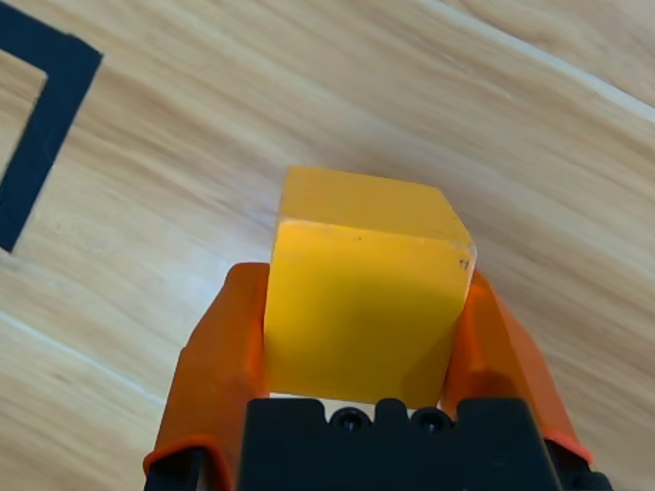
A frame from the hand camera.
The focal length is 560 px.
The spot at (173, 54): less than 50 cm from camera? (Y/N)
Y
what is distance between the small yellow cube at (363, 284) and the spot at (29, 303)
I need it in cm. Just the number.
20.6
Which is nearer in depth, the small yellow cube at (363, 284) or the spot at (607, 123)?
small yellow cube at (363, 284)
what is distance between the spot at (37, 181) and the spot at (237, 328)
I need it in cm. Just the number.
18.6
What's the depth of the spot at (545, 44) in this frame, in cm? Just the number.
23.7
